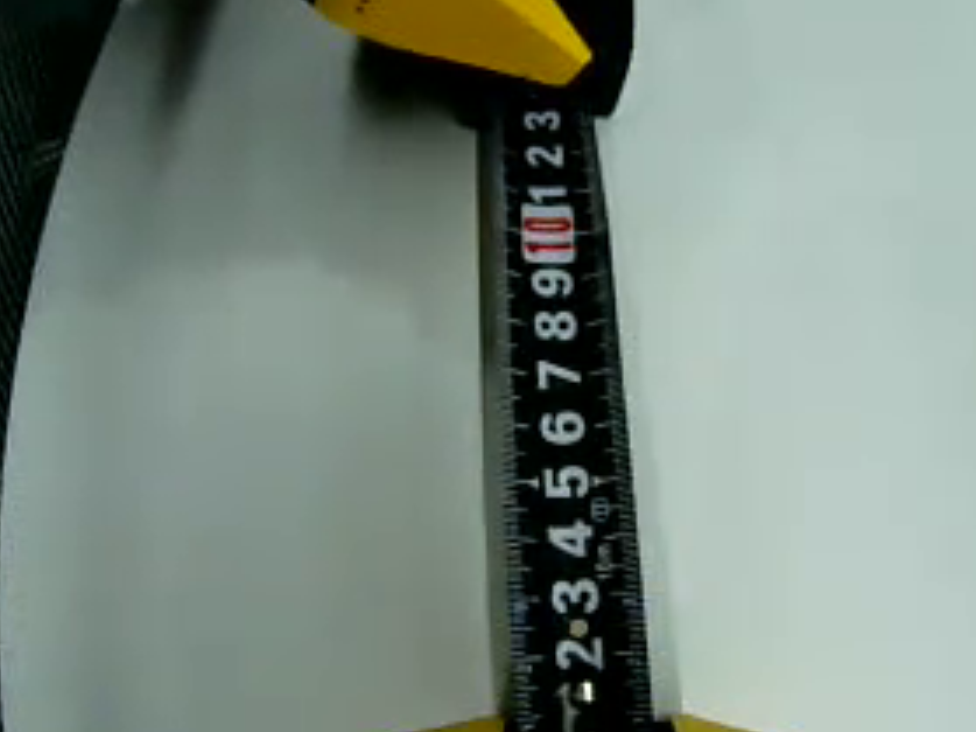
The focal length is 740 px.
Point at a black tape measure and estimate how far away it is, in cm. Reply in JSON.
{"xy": [575, 702], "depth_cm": 10.8}
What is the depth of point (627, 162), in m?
0.17
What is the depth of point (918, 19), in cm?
18.3
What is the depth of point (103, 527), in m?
0.14
